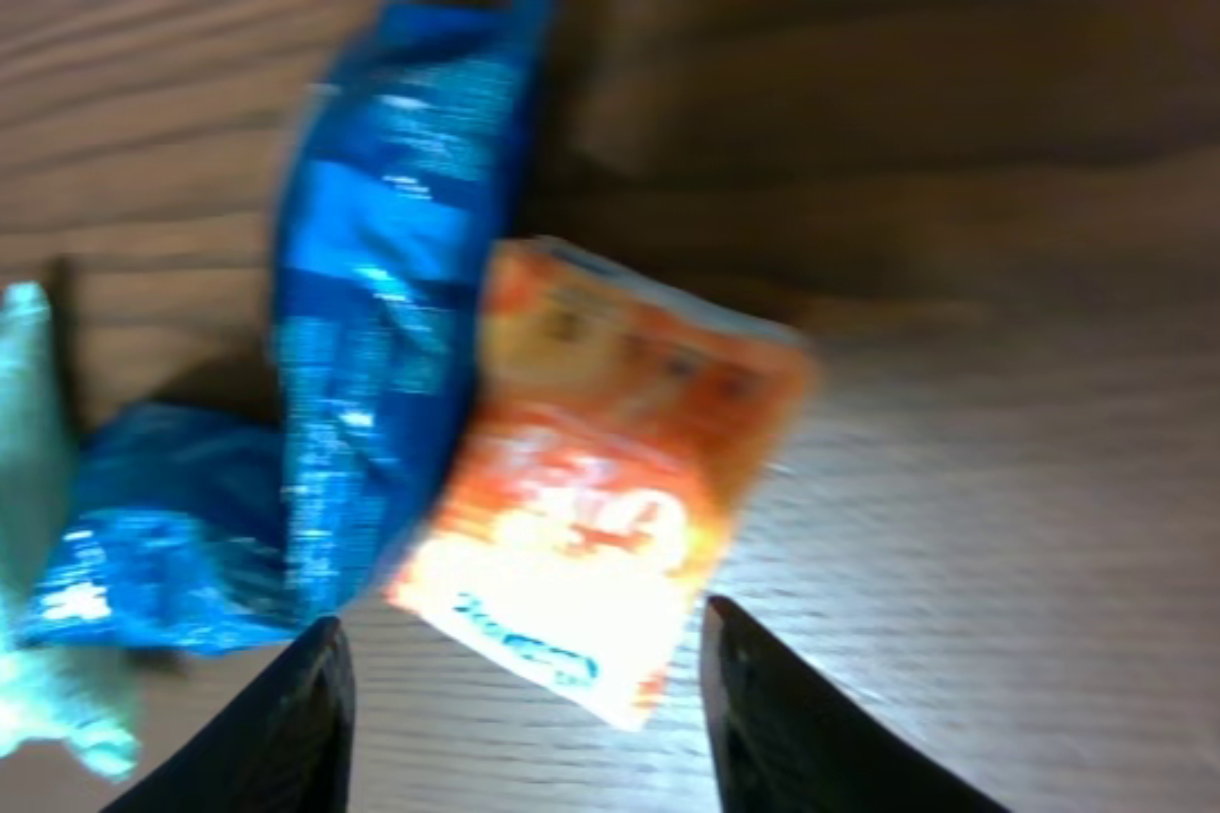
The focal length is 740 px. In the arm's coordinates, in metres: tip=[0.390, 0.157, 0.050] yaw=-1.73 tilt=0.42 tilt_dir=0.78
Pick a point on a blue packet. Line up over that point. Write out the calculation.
Blue packet: at (410, 165)
Going straight down, the gripper lands at: (557, 595)
Gap right in the picture ≈ -0.024 m
Gap up in the picture ≈ 0.066 m
Picture right, in the arm's axes = (cos(yaw), sin(yaw)) = (cos(-1.73), sin(-1.73)) = (-0.159, -0.987)
Picture up, in the arm's axes = (-sin(yaw), cos(yaw)) = (0.987, -0.159)
Move = gap right × picture right + gap up × picture up = -0.024 × (-0.159, -0.987) + 0.066 × (0.987, -0.159) = (0.069, 0.013) m
New position = tip + move = (0.390, 0.157) + (0.069, 0.013) = (0.459, 0.170) m
Distance to move = √(0.069² + 0.013²) = 0.070 m
Already lined up (within 0.02 m)? 0.070 ≥ 0.02, so no
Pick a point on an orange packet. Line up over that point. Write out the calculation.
Orange packet: at (645, 385)
Going straight down, the gripper lands at: (557, 595)
Gap right in the picture ≈ 0.013 m
Gap up in the picture ≈ 0.034 m
Picture right, in the arm's axes = (cos(yaw), sin(yaw)) = (cos(-1.73), sin(-1.73)) = (-0.159, -0.987)
Picture up, in the arm's axes = (-sin(yaw), cos(yaw)) = (0.987, -0.159)
Move = gap right × picture right + gap up × picture up = 0.013 × (-0.159, -0.987) + 0.034 × (0.987, -0.159) = (0.031, -0.018) m
New position = tip + move = (0.390, 0.157) + (0.031, -0.018) = (0.421, 0.139) m
Distance to move = √(0.031² + (-0.018)²) = 0.036 m
Already lined up (within 0.02 m)? 0.036 ≥ 0.02, so no
